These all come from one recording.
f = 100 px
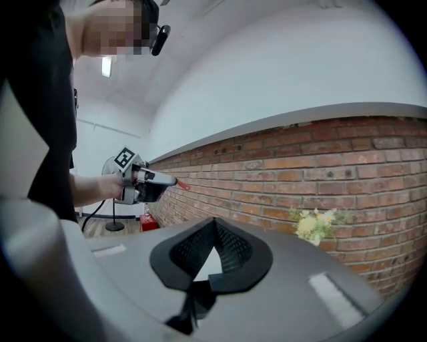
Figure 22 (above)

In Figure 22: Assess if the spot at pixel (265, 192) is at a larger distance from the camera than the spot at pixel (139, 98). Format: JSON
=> {"answer": false}
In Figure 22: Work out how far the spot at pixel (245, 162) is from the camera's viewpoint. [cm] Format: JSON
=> {"answer_cm": 56.4}
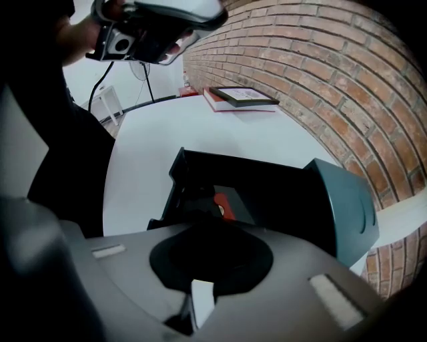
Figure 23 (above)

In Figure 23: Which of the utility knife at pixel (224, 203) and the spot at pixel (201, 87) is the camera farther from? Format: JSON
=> {"answer": "spot at pixel (201, 87)"}
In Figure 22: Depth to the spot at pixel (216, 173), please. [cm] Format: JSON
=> {"answer_cm": 70.7}
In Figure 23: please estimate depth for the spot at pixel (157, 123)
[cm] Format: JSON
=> {"answer_cm": 24.2}
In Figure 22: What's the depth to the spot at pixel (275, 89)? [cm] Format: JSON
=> {"answer_cm": 34.5}
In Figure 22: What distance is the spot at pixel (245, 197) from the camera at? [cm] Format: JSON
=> {"answer_cm": 52.7}
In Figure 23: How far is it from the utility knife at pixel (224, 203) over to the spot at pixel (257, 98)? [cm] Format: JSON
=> {"answer_cm": 31.9}
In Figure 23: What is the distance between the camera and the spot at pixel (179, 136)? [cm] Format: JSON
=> {"answer_cm": 21.6}
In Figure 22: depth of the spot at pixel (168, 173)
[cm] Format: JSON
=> {"answer_cm": 129.5}
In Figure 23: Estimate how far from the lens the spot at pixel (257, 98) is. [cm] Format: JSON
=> {"answer_cm": 26.2}
